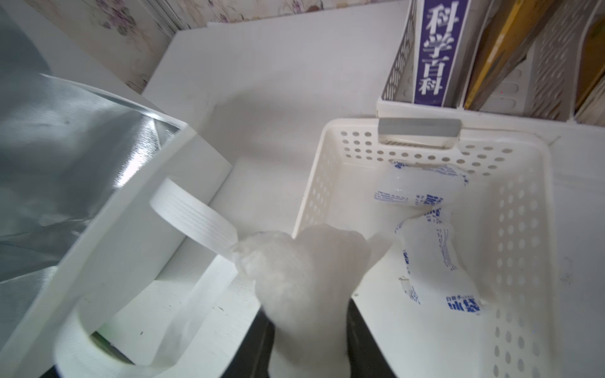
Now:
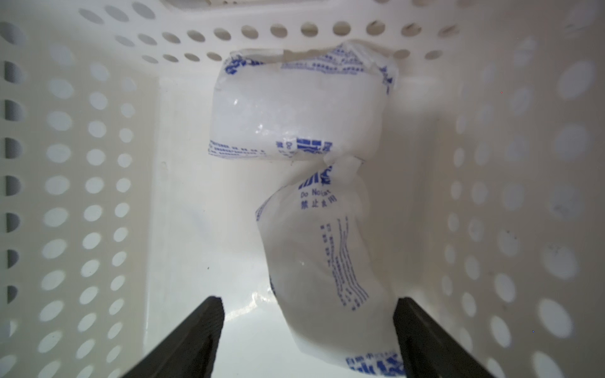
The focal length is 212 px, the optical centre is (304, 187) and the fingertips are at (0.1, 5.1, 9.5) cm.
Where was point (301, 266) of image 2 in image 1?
[425, 247]
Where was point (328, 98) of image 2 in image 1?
[442, 183]
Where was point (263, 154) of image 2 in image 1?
[406, 200]
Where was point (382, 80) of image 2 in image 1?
[463, 180]
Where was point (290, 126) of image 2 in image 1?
[424, 190]
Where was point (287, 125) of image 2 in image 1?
[422, 189]
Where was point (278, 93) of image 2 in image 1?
[418, 177]
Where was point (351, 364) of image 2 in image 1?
[448, 301]
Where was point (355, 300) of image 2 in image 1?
[452, 267]
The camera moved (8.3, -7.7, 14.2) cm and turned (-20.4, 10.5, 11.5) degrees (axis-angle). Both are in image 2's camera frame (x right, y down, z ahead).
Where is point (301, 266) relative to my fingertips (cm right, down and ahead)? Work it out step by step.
Match in image 1: (425, 247)
Lens distortion: small
With the camera's turn undone = (425, 247) rotated by (20.4, -10.5, -11.5) degrees = (378, 149)
Shift in y = 149 - 266 = -117 px
Pixels from centre = 149 - 187 = -38 px
Depth = (focal length * move down - pixels from centre * move ahead) / shift = (212 * (-7.7) - (-38) * 14.2) / (-117) = (-1632.4 - (-539.6)) / (-117) = -1092.8 / (-117) = 9.3 cm
Right of the camera ~ -0.1 cm
Down from the camera ~ 3.2 cm
From the fingertips = (right, down, depth) - fingertips = (-0.1, 3.2, 9.3) - (0.1, 5.1, 9.5) = (-0.2, -1.9, -0.2) cm
Is that point where the fingertips would close? maybe
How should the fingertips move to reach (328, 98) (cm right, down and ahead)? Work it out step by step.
Match in image 1: (442, 183)
Lens distortion: small
With the camera's turn undone = (442, 183) rotated by (20.4, -10.5, -11.5) degrees = (391, 84)
Shift in x = 391 - 328 = 63 px
Pixels from centre = 391 - 304 = 87 px
Depth = (focal length * move right - pixels from centre * move ahead) / shift = (212 * 8.3 - 87 * 14.2) / 63 = (1759.6 - 1235.4) / 63 = 524.2 / 63 = 8.3 cm
Right of the camera ~ 0.9 cm
Down from the camera ~ -3.3 cm
From the fingertips = (right, down, depth) - fingertips = (0.9, -3.3, 8.3) - (0.1, 5.1, 9.5) = (0.8, -8.4, -1.2) cm
Is that point where the fingertips would close? no
